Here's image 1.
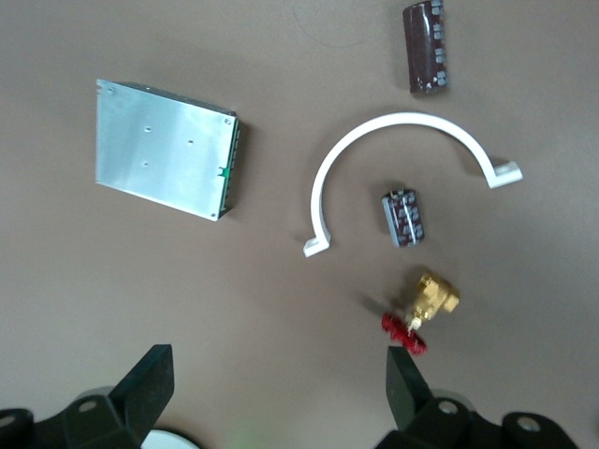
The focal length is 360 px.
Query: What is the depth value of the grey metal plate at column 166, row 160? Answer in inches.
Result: 13 inches
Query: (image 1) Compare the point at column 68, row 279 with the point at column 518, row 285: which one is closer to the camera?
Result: the point at column 518, row 285
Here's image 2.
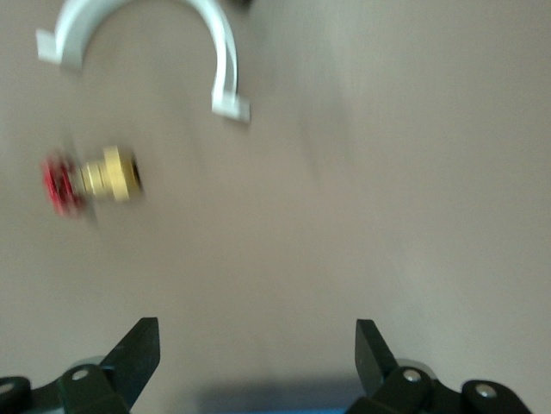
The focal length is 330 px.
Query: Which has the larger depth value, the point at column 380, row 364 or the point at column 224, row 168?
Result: the point at column 224, row 168
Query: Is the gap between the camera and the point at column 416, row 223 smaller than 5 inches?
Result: nope
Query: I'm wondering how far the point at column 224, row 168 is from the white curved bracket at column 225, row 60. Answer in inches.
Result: 4 inches
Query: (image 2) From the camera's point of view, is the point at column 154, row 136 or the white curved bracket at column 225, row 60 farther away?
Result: the point at column 154, row 136
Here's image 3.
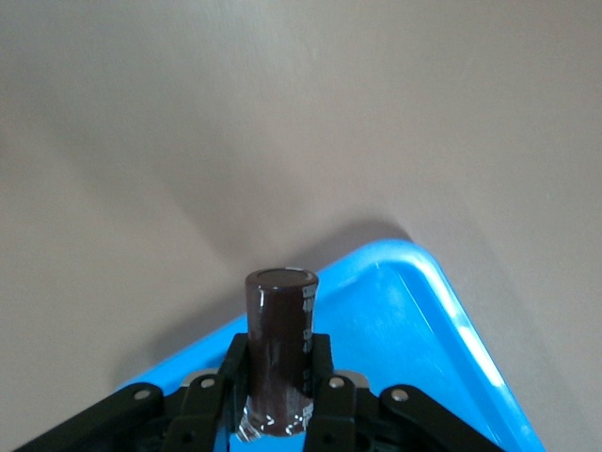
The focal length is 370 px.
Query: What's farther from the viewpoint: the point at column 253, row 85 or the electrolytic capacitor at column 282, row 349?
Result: the point at column 253, row 85
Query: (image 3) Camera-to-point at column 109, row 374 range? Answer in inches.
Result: 11 inches
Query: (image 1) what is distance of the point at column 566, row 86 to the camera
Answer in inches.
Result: 11 inches
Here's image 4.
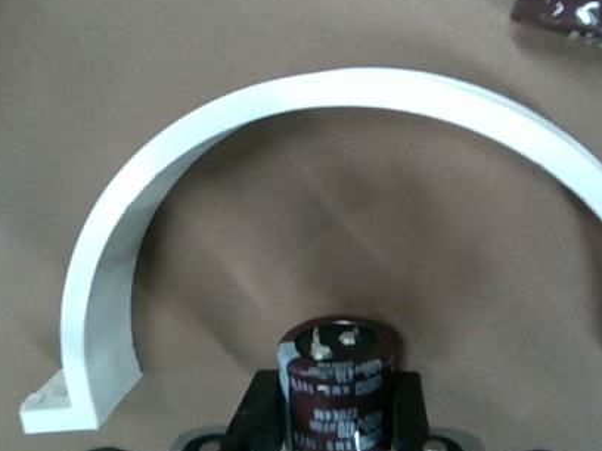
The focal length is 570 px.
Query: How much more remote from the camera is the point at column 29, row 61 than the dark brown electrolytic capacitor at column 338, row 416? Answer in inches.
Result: 1 inch
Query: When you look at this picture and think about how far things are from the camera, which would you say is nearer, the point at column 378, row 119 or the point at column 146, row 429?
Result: the point at column 378, row 119
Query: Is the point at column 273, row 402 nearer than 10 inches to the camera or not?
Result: yep
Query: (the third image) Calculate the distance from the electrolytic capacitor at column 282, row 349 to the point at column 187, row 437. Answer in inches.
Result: 2 inches
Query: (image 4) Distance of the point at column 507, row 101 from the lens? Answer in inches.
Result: 5 inches
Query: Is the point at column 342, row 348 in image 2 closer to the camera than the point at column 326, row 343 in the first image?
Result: yep
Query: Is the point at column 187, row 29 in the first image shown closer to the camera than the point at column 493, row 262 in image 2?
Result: nope
